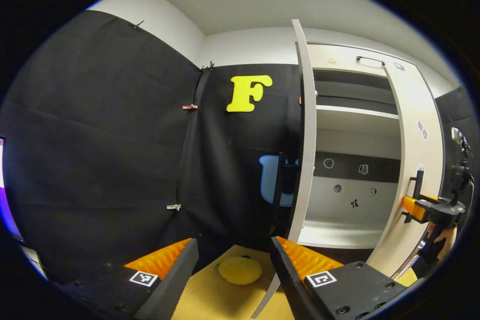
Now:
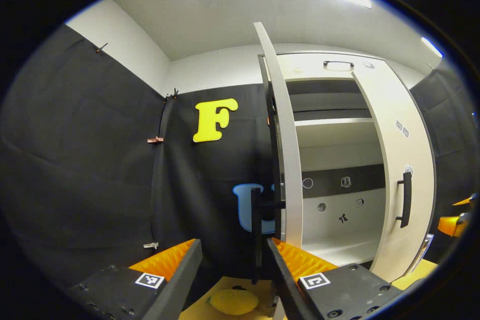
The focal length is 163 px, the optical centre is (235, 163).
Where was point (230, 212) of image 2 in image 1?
[253, 181]
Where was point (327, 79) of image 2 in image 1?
[358, 73]
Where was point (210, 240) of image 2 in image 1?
[230, 206]
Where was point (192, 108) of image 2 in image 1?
[228, 81]
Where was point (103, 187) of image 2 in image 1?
[137, 149]
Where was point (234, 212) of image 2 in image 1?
[257, 182]
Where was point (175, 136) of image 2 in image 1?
[209, 104]
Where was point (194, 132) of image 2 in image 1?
[228, 102]
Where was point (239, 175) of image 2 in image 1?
[266, 146]
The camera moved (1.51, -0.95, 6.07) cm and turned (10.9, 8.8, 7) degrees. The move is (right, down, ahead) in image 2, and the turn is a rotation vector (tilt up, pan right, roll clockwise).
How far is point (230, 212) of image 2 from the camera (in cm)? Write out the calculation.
Match in image 1: (253, 181)
Lens distortion: too large to triangulate
Estimated depth ≈ 88.3 cm
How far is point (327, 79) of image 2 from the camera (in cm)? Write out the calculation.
Match in image 1: (358, 73)
Lens distortion: too large to triangulate
Estimated depth ≈ 38.9 cm
